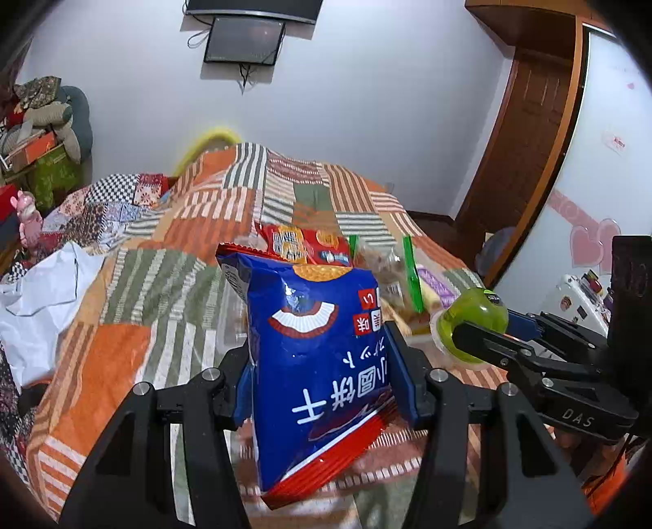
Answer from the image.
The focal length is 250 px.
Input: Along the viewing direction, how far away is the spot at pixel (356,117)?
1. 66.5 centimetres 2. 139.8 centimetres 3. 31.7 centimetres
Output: 2
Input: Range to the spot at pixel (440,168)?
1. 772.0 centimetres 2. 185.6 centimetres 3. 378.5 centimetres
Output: 2
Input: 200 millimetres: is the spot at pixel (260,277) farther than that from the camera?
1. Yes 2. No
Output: 2
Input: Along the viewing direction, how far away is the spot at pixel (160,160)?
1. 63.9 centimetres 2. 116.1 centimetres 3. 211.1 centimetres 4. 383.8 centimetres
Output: 2
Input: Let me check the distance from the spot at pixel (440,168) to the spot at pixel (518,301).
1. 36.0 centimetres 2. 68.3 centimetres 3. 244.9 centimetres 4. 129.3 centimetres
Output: 4
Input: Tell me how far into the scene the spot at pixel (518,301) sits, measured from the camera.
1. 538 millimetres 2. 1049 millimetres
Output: 2
